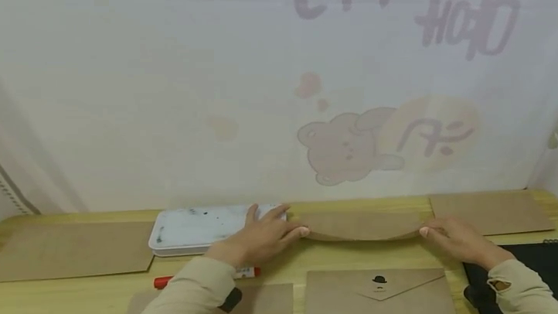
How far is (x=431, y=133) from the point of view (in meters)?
0.569

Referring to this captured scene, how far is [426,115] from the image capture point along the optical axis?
54.8 centimetres

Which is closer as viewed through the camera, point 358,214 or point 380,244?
point 380,244

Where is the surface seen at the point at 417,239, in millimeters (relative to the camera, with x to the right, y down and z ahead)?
(231, 156, 571)

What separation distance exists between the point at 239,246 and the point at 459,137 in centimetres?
40.3

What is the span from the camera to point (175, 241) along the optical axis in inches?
23.66

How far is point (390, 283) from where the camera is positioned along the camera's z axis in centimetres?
52.2

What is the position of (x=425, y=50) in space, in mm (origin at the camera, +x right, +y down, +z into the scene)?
(200, -166, 478)

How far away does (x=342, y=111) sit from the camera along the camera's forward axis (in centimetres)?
54.1

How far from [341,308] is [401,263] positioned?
0.414 feet

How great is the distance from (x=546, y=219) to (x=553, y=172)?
0.342ft

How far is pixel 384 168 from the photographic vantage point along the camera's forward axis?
630mm

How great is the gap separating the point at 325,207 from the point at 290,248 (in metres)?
0.121

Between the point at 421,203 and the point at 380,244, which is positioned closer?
the point at 380,244

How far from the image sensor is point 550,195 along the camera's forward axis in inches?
24.30

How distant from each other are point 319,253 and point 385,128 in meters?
0.250

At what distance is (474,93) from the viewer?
51.6cm

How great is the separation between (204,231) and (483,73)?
1.668ft

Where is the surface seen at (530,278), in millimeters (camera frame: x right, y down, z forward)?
(306, 167, 378)

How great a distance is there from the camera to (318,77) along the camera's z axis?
49.4 centimetres
